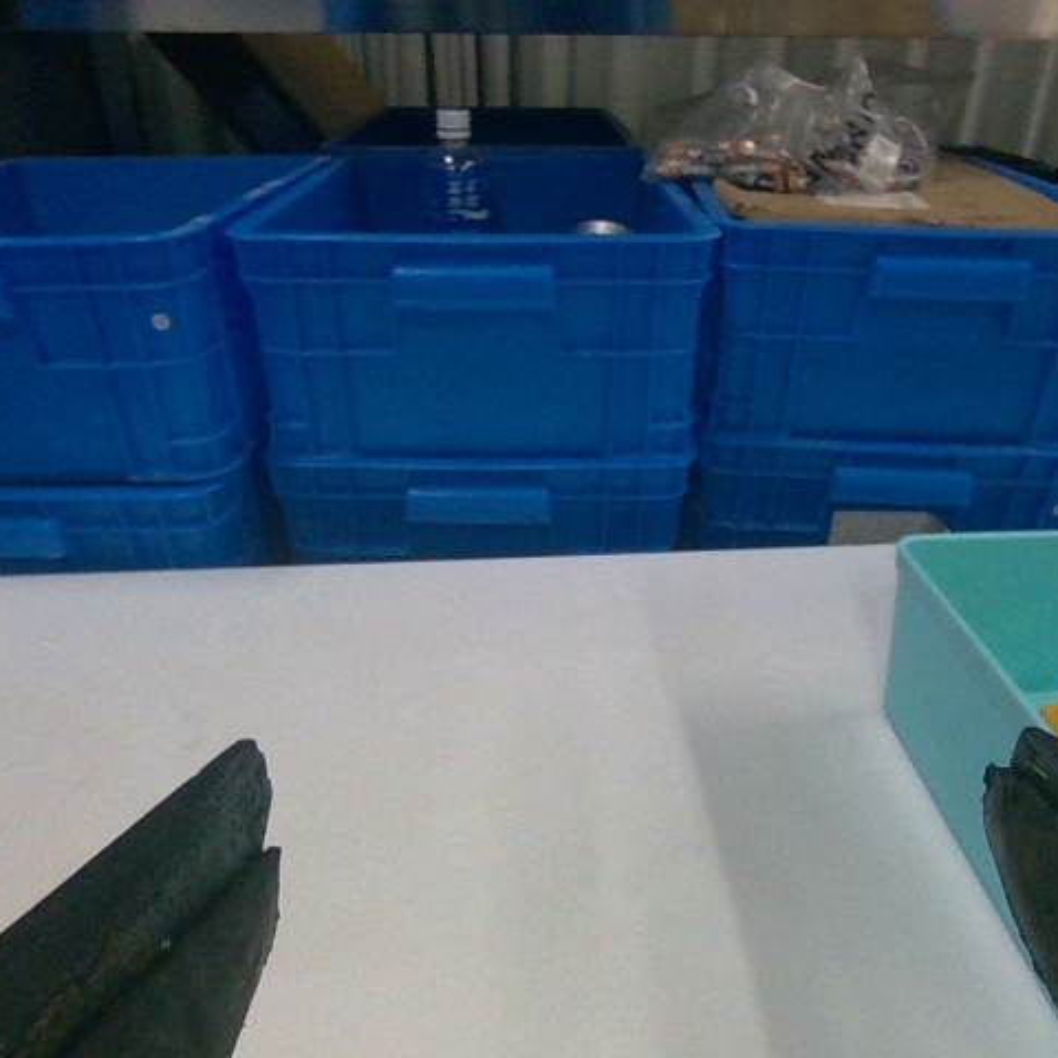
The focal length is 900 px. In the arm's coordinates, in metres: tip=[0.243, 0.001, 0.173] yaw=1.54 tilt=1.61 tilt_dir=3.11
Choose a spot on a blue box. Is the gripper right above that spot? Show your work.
Blue box: pixel (940, 706)
Going straight down, the gripper lands: below the image
Error right in the image ~ 0.164 m
Error up in the image ~ 0.244 m
Image right, in the arm's axes = (cos(yaw), sin(yaw)) = (cos(1.54), sin(1.54)) = (0.031, 1.000)
Image up, in the arm's axes = (-sin(yaw), cos(yaw)) = (-1.000, 0.031)
Move = error right * image right + error up * image up = 0.164 * (0.031, 1.000) + 0.244 * (-1.000, 0.031) = (-0.239, 0.172) m
New position = tip + move = (0.243, 0.001) + (-0.239, 0.172) = (0.004, 0.173) m
Length of the move = sqrt((-0.239)**2 + 0.172**2) = 0.294 m
Lined up (within 0.02 m)? 0.294 >= 0.02, so no
